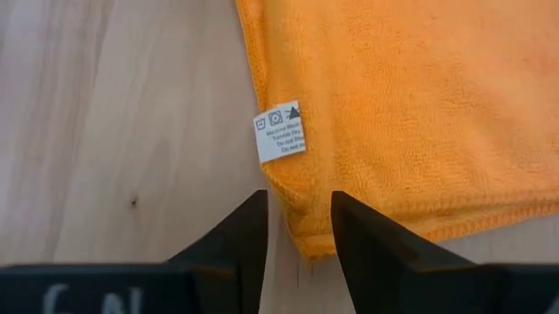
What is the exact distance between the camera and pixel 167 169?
0.128 m

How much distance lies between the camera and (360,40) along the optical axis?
0.136 m

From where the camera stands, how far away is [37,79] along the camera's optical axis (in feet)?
0.439

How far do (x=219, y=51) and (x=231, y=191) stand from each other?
68 mm

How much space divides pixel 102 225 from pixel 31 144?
51 mm

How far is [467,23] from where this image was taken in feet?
0.461

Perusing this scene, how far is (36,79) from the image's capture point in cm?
13.4

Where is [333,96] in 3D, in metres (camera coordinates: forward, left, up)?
(0.128, -0.024, 0.028)

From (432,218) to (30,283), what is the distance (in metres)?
0.132

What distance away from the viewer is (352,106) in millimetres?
129

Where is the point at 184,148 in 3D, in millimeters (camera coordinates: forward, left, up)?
(130, 44, 4)

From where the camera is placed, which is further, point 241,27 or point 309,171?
point 241,27

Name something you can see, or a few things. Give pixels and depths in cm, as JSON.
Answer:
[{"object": "white care label", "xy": [281, 131], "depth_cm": 12.3}]

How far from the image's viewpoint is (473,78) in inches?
5.22

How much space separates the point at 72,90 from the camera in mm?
133

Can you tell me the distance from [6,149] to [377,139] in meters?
0.168
